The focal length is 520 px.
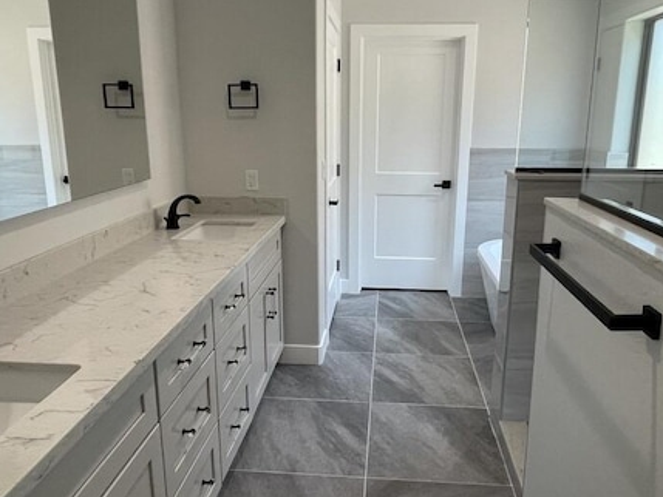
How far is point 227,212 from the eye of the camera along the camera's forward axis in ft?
9.94

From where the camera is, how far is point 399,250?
14.7 ft

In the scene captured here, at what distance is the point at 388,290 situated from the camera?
4.54 m

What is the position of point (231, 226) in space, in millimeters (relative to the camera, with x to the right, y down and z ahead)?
(-540, -122, 2826)

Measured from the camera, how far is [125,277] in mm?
1902

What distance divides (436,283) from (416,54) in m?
1.90

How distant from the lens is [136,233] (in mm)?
2488

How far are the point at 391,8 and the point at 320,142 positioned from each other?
1608 millimetres

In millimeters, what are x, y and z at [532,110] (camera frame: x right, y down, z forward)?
(1308, -900, 3336)

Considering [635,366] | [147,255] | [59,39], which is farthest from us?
[147,255]

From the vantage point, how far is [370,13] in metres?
3.97

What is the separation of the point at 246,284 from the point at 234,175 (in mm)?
915

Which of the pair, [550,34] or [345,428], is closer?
[345,428]

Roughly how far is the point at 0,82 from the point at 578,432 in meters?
1.92

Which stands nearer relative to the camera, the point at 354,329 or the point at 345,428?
the point at 345,428

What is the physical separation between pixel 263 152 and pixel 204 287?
1.34 m

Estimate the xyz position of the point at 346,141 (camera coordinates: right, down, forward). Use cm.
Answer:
(13, -87, 422)

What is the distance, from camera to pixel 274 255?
2870mm

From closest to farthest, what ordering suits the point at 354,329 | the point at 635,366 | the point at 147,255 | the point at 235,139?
the point at 635,366, the point at 147,255, the point at 235,139, the point at 354,329

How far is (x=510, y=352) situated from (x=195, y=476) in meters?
1.48

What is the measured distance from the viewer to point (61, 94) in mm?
1869

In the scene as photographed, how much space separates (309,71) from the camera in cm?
280

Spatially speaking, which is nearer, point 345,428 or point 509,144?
point 345,428
